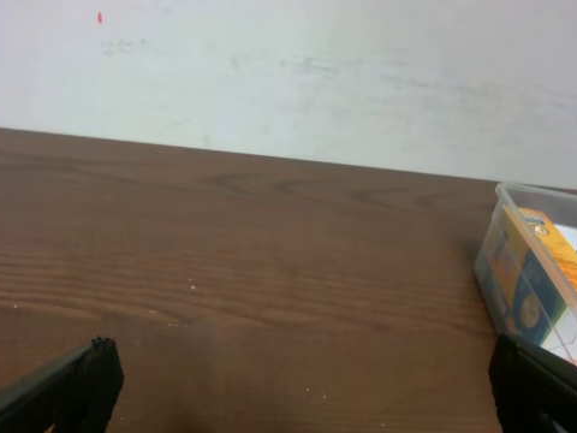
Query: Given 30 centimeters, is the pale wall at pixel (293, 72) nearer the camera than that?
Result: no
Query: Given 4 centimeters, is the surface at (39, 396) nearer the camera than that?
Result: no
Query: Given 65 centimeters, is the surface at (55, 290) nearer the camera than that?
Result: yes
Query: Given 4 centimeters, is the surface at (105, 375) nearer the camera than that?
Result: no
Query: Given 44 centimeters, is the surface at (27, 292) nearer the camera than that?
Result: yes
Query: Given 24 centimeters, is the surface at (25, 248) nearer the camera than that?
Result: no
